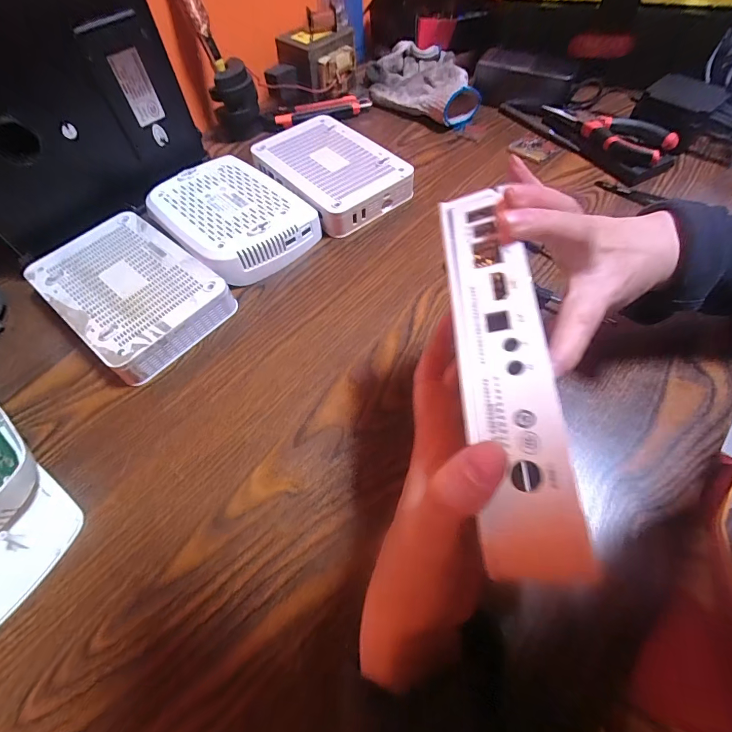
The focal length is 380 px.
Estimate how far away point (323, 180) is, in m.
0.437
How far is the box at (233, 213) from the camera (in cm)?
40.7
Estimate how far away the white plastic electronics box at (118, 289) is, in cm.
36.7
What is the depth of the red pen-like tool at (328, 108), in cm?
53.2
